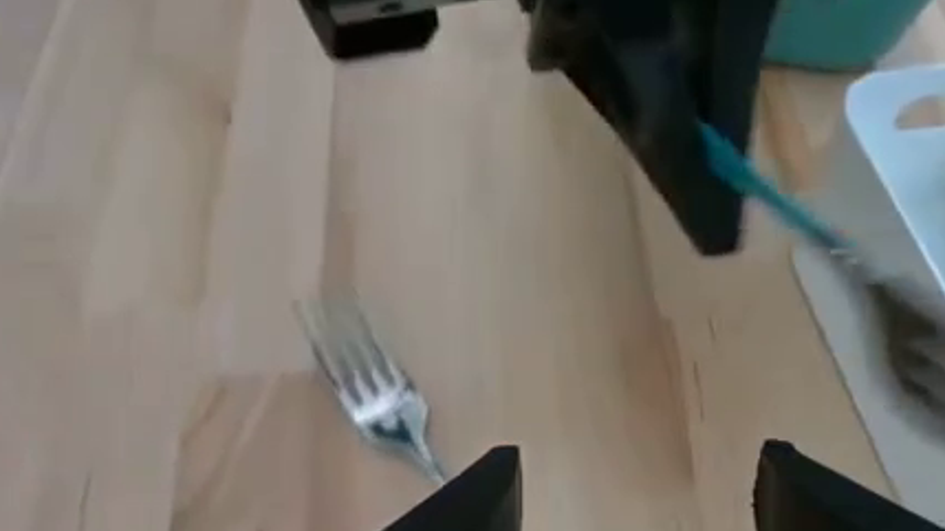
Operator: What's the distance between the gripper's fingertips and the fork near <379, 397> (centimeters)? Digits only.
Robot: 18.1
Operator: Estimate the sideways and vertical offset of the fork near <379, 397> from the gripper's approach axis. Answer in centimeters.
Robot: left: 8.6 and down: 5.6
